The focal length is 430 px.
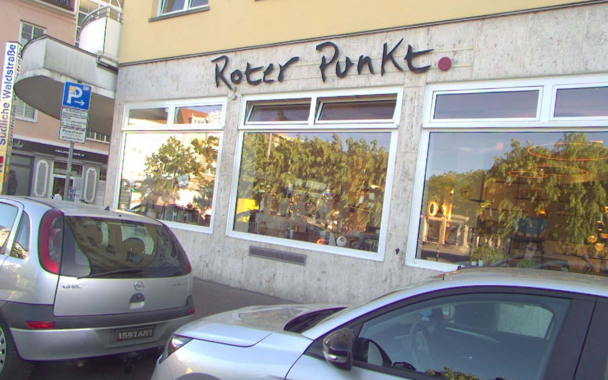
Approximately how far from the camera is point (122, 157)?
10.4m

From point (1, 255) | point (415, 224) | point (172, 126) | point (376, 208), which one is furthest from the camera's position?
point (376, 208)

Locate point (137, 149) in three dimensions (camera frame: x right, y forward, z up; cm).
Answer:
(-397, 1075, 90)

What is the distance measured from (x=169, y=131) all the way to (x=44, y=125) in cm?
1948

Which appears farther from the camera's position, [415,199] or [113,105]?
[113,105]

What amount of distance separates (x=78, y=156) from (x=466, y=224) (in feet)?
75.4

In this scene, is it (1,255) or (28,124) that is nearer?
(1,255)

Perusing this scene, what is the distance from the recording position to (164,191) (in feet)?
31.7

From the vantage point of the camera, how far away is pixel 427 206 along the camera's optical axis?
6.69 m

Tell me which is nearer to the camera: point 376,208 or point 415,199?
point 415,199

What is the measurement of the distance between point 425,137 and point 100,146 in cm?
2460

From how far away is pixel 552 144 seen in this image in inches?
244

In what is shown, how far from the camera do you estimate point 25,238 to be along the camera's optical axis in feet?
11.3

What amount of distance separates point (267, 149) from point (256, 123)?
8.78 meters

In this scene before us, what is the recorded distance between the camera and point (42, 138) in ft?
82.6

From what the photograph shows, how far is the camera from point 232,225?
829 cm

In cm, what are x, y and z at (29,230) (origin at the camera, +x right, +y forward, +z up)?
(-210, 344, -31)

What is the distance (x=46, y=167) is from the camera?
82.7 ft

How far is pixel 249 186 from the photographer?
8.67 metres

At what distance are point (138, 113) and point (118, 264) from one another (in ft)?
25.9

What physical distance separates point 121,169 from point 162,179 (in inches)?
49.1

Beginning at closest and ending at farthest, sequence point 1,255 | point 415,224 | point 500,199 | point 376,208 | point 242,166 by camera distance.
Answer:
point 1,255
point 415,224
point 242,166
point 500,199
point 376,208

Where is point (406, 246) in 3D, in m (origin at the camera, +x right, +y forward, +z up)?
(1.52, 6.29, -0.81)
